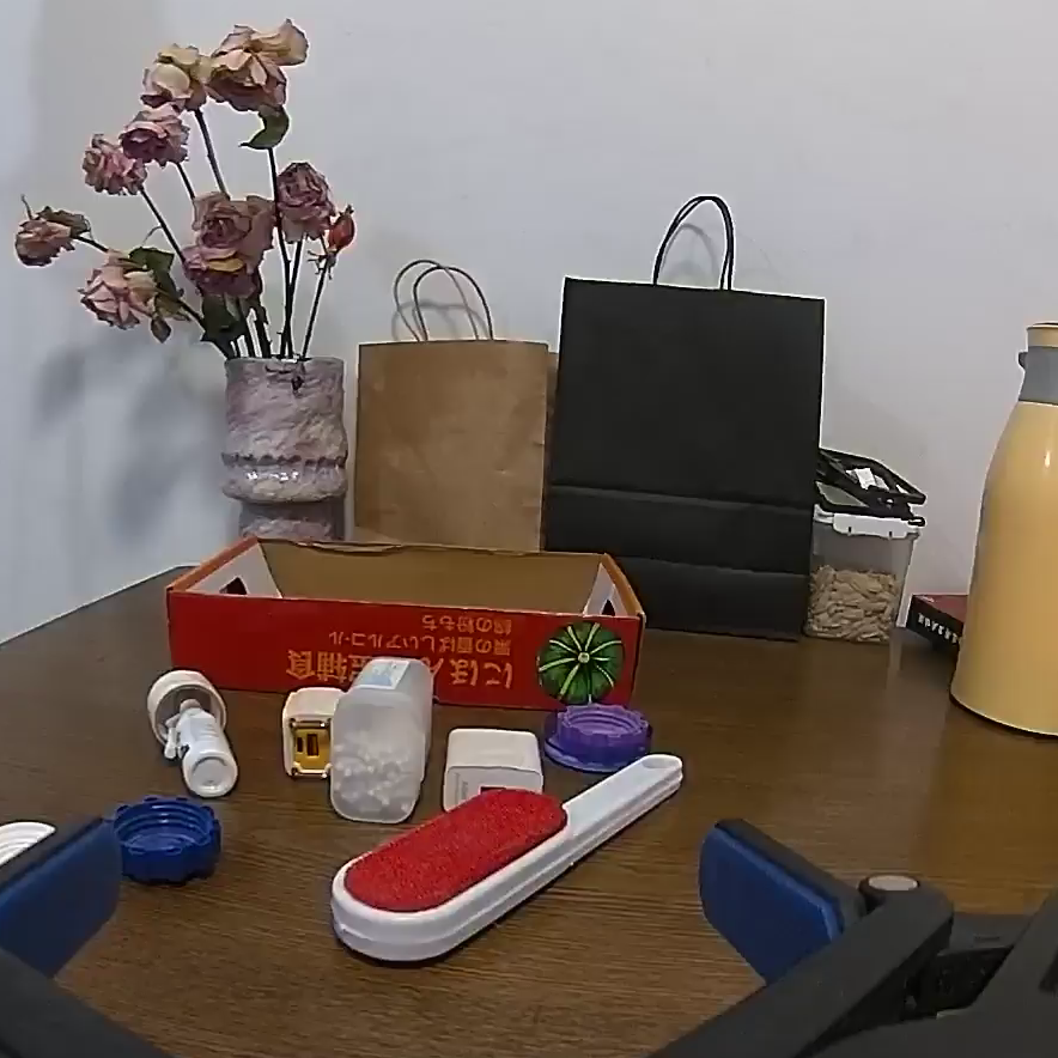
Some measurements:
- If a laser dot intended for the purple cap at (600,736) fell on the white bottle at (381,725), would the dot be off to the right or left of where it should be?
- left
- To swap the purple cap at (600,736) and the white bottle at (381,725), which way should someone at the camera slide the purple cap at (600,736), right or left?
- left
